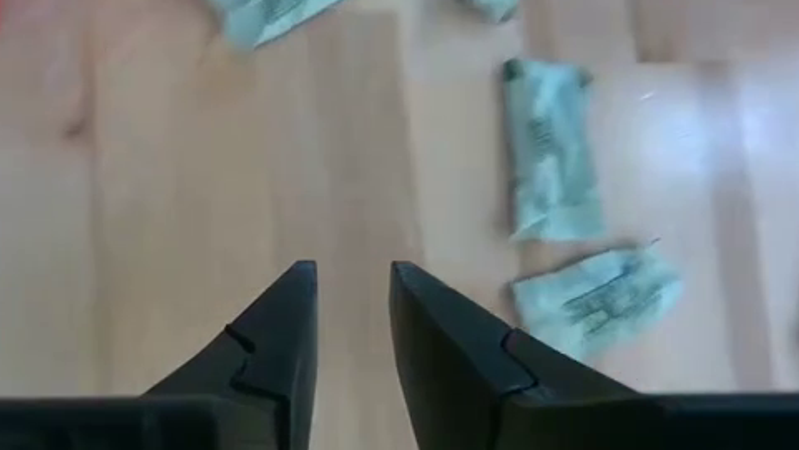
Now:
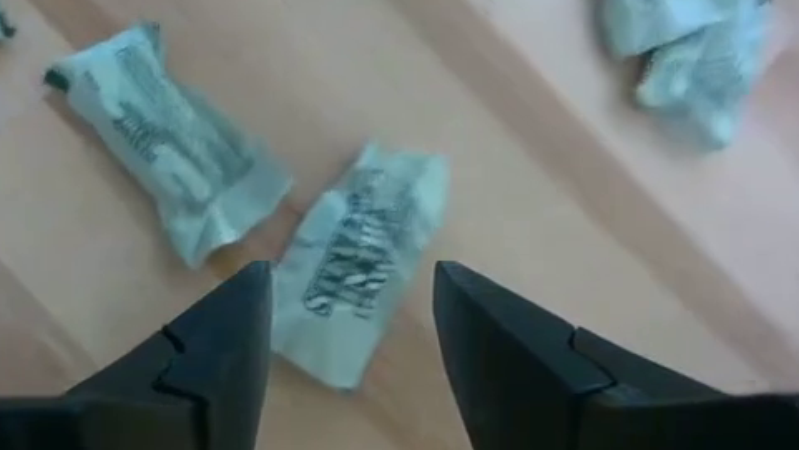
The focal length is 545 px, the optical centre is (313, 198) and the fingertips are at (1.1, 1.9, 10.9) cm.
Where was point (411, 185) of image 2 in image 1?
[659, 286]
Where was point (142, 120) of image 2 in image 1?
[551, 131]
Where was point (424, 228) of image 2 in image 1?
[652, 314]
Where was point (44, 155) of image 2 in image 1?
[472, 108]
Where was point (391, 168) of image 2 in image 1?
[656, 267]
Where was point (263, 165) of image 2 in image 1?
[593, 208]
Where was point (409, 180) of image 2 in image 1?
[660, 283]
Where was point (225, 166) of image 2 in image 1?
[573, 193]
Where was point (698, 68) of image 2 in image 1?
out of view
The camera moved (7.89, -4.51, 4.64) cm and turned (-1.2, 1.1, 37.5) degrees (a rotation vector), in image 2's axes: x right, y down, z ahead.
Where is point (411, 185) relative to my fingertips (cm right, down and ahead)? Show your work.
In image 1: (659, 286)
Lens distortion: small
Without the rotation = (659, 286) rotated by (1.2, -1.1, -37.5) degrees = (624, 51)
Parallax in x = 624 - 411 = 213 px
Pixels from centre = 624 - 313 = 311 px
Depth = (focal length · move right - pixels from centre · move ahead) / parallax = (545 · 7.89 - 311 · 4.64) / 213 = (4300.05 - 1443.04) / 213 = 2857.01 / 213 = 13.4 cm
Right of the camera = (x - centre x) · depth / focal length = (411 - 313) · 13.4 / 545 = 2.4 cm
Down from the camera = (y - centre y) · depth / focal length = (185 - 198) · 13.4 / 545 = -0.3 cm
From the fingertips = (right, down, depth) - fingertips = (2.4, -0.3, 13.4) - (1.1, 1.9, 10.9) = (1.3, -2.2, 2.5) cm
Between the fingers? no
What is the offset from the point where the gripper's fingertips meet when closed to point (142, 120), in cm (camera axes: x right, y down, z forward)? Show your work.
In image 1: (551, 131)
Lens distortion: small
Without the rotation = (551, 131) rotated by (1.2, -1.1, -37.5) degrees = (447, -7)
Parallax in x = 447 - 142 = 305 px
Pixels from centre = 447 - 313 = 134 px
Depth = (focal length · move right - pixels from centre · move ahead) / parallax = (545 · 7.89 - 134 · 4.64) / 305 = (4300.05 - 621.76) / 305 = 3678.29 / 305 = 12.1 cm
Right of the camera = (x - centre x) · depth / focal length = (142 - 313) · 12.1 / 545 = -3.8 cm
Down from the camera = (y - centre y) · depth / focal length = (120 - 198) · 12.1 / 545 = -1.7 cm
From the fingertips = (right, down, depth) - fingertips = (-3.8, -1.7, 12.1) - (1.1, 1.9, 10.9) = (-4.9, -3.6, 1.2) cm
Between the fingers? no
